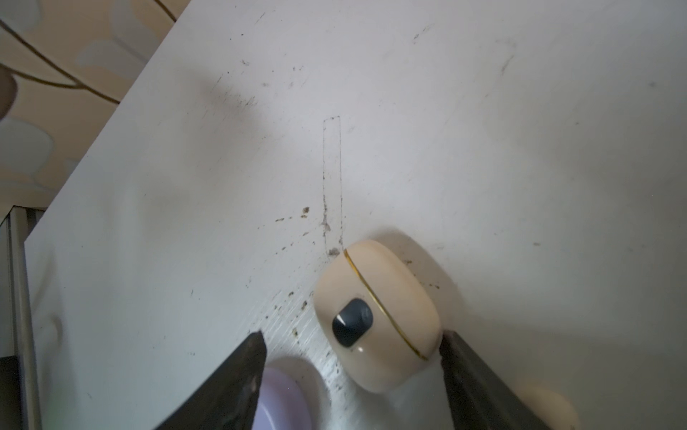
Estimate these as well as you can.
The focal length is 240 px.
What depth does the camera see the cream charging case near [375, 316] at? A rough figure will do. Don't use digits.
nine centimetres

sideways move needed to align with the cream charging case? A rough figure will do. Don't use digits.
right one centimetre

